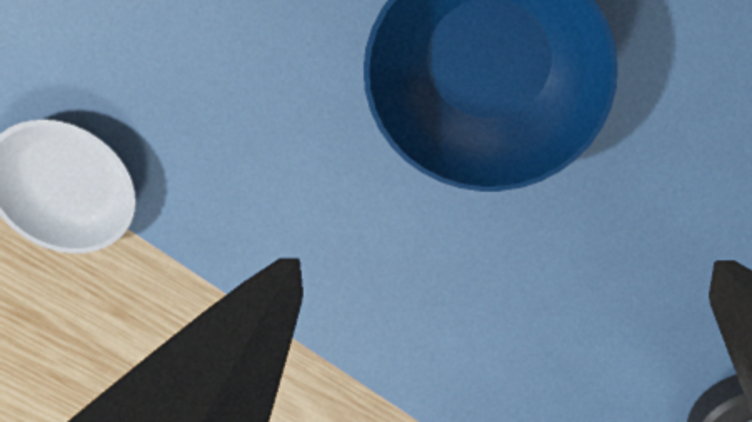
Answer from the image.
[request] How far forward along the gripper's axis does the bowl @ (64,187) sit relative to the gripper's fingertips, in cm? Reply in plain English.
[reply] Looking down the gripper's axis, the fingertips are behind the bowl @ (64,187) by 21.0 cm.
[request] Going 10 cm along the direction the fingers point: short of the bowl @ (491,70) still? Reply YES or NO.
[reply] YES
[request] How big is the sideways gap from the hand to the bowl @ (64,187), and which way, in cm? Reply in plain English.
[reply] The lateral offset of the bowl @ (64,187) from the gripper fingertips is 24.7 cm to the left.
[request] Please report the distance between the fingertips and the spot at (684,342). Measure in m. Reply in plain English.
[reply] The spot at (684,342) lies roughly 0.312 m from the fingertips.
